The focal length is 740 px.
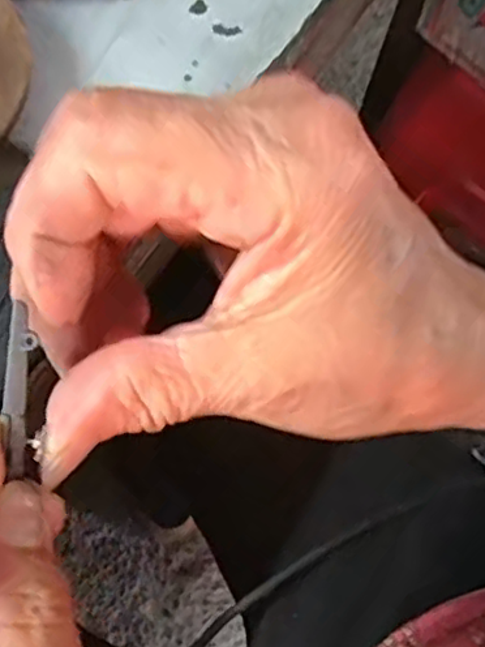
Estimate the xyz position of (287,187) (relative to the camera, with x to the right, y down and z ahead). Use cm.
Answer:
(0.7, -2.2, 13.8)

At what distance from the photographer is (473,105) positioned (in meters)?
0.513

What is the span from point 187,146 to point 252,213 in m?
0.016

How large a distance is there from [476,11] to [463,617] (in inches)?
13.33

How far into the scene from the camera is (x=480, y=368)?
0.582ft

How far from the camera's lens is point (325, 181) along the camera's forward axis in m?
0.140

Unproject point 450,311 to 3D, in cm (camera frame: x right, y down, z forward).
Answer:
(4.4, -0.1, 17.1)

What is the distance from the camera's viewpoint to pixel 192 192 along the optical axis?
0.137m

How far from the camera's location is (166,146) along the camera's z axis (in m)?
0.133

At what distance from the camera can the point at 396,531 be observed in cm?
37.1

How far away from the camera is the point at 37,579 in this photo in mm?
138

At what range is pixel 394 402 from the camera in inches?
6.71

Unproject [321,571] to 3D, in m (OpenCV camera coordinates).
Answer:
(0.040, 0.126, 0.367)

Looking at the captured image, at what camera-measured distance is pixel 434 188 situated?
0.565 metres

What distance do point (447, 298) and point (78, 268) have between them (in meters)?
0.080
